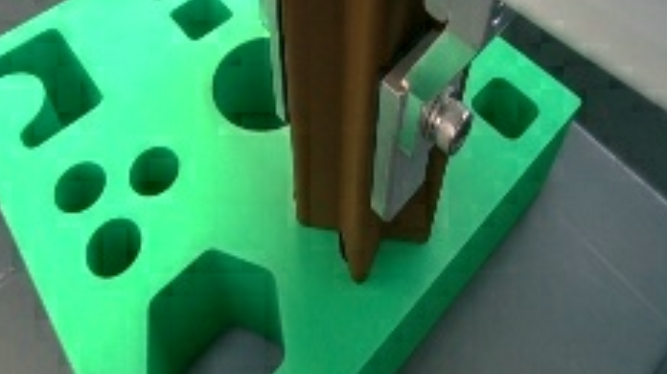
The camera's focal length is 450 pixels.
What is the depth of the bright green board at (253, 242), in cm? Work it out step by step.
Physical size ~ 23.8 cm
Opposite edges: (0, 39), (400, 359)
Size in pixels = sqrt((400 - 0)**2 + (359 - 39)**2) = 512 px
Depth = focal length * physical size / size in pixels = 450 * 23.8 / 512 = 20.9 cm
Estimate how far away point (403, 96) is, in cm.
11.0
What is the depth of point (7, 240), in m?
0.240
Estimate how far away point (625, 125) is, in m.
0.258
